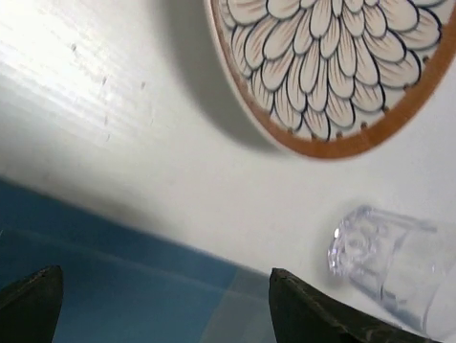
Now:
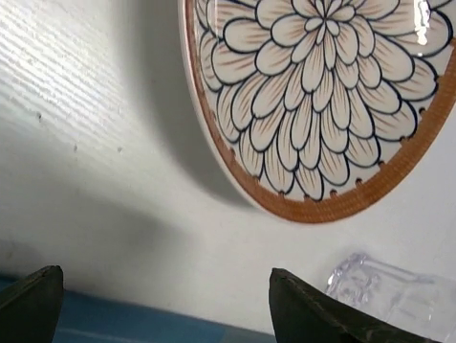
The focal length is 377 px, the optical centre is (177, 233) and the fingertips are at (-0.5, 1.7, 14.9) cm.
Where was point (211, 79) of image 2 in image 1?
[226, 16]
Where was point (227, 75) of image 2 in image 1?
[240, 16]
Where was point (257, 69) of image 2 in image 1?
[268, 12]
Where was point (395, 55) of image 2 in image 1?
[400, 4]
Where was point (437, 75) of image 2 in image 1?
[440, 24]
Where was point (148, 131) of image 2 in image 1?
[169, 68]
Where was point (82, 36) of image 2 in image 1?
out of view
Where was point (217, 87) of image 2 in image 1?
[232, 25]
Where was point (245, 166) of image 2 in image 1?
[256, 101]
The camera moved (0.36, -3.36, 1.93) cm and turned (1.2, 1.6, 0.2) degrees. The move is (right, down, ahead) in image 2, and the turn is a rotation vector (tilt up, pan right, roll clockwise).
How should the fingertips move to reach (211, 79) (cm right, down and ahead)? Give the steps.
Match in image 1: (226, 16)
Lens distortion: small
Without the rotation = (226, 16) rotated by (-1.2, -1.6, -0.2) degrees = (214, 27)
Shift in y = 27 - 79 = -52 px
Pixels from centre = 27 - 233 = -206 px
Depth = (focal length * move down - pixels from centre * move ahead) / shift = (377 * (-3.36) - (-206) * 1.93) / (-52) = (-1266.72 - (-397.58)) / (-52) = -869.14 / (-52) = 16.7 cm
Right of the camera = (x - centre x) * depth / focal length = (211 - 177) * 16.7 / 377 = 1.5 cm
Down from the camera = (y - centre y) * depth / focal length = (79 - 233) * 16.7 / 377 = -6.8 cm
From the fingertips = (right, down, depth) - fingertips = (1.5, -6.8, 16.7) - (-0.5, 1.7, 14.9) = (2.0, -8.5, 1.8) cm
Between the fingers? no
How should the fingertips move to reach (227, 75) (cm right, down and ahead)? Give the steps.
Match in image 1: (240, 16)
Lens distortion: small
Without the rotation = (240, 16) rotated by (-1.2, -1.6, -0.2) degrees = (228, 27)
Shift in y = 27 - 75 = -48 px
Pixels from centre = 27 - 233 = -206 px
Depth = (focal length * move down - pixels from centre * move ahead) / shift = (377 * (-3.36) - (-206) * 1.93) / (-48) = (-1266.72 - (-397.58)) / (-48) = -869.14 / (-48) = 18.1 cm
Right of the camera = (x - centre x) * depth / focal length = (227 - 177) * 18.1 / 377 = 2.4 cm
Down from the camera = (y - centre y) * depth / focal length = (75 - 233) * 18.1 / 377 = -7.6 cm
From the fingertips = (right, down, depth) - fingertips = (2.4, -7.6, 18.1) - (-0.5, 1.7, 14.9) = (2.9, -9.3, 3.2) cm
Between the fingers? no
